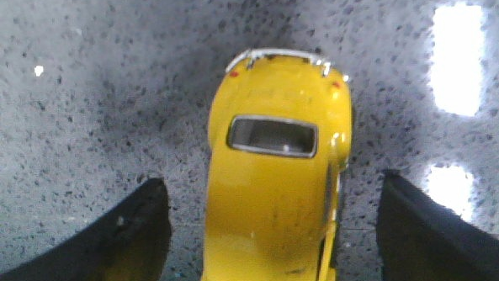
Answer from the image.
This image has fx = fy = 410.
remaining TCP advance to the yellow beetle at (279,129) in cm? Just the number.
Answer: 0.6
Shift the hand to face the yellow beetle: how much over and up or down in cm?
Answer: 0.3 right / 2.7 up
